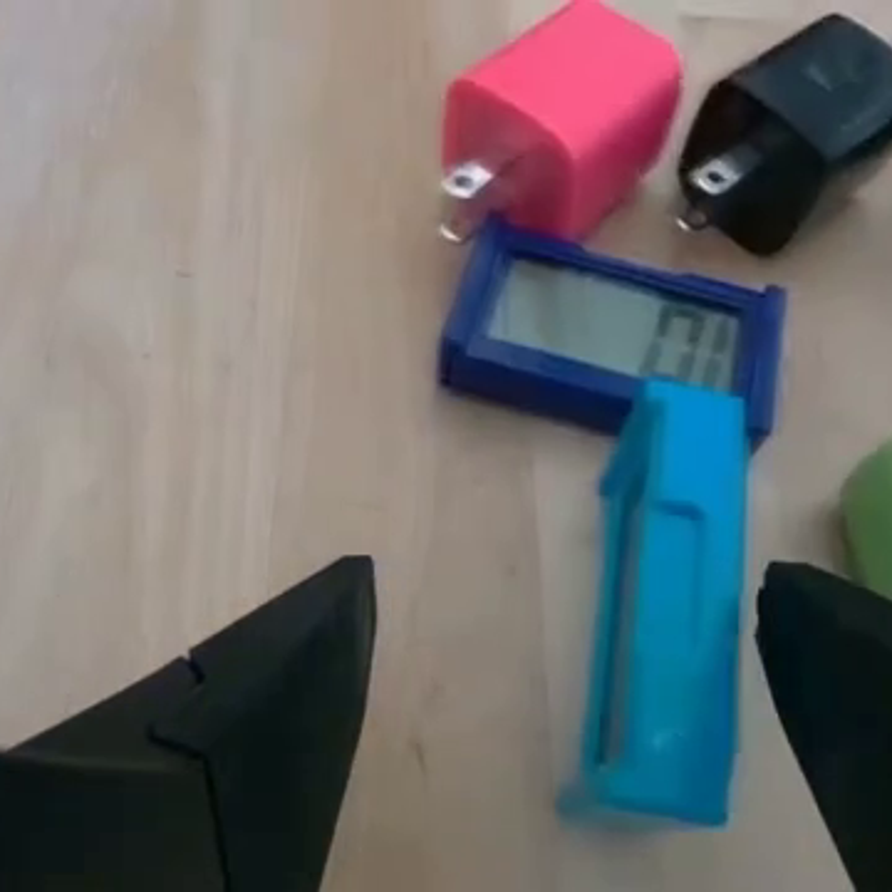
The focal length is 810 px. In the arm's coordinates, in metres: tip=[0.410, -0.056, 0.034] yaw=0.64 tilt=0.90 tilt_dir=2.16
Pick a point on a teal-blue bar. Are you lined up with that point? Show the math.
Teal-blue bar: at (665, 608)
Going straight down, the gripper lands at: (535, 659)
Offset right in the image ≈ 0.013 m
Offset up in the image ≈ -0.002 m
Image right, in the arm's axes = (cos(yaw), sin(yaw)) = (cos(0.64), sin(0.64)) = (0.802, 0.597)
Image up, in the arm's axes = (-sin(yaw), cos(yaw)) = (-0.597, 0.802)
Move = offset right × image right + offset up × image up = 0.013 × (0.802, 0.597) + (-0.002) × (-0.597, 0.802) = (0.012, 0.006) m
Goal = tip + move = (0.410, -0.056) + (0.012, 0.006) = (0.422, -0.050) m
Distance to move = √(0.012² + 0.006²) = 0.013 m
Lined up (within 0.02 m)? 0.013 < 0.02, so yes
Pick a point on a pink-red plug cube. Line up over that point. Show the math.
Pink-red plug cube: at (561, 112)
Going straight down, the gripper lands at: (535, 659)
Offset right in the image ≈ 0.002 m
Offset up in the image ≈ 0.091 m
Image right, in the arm's axes = (cos(yaw), sin(yaw)) = (cos(0.64), sin(0.64)) = (0.802, 0.597)
Image up, in the arm's axes = (-sin(yaw), cos(yaw)) = (-0.597, 0.802)
Move = offset right × image right + offset up × image up = 0.002 × (0.802, 0.597) + 0.091 × (-0.597, 0.802) = (-0.053, 0.074) m
Goal = tip + move = (0.410, -0.056) + (-0.053, 0.074) = (0.357, 0.018) m
Distance to move = √((-0.053)² + 0.074²) = 0.091 m
Lined up to begin with (within 0.02 m)? 0.091 ≥ 0.02, so no
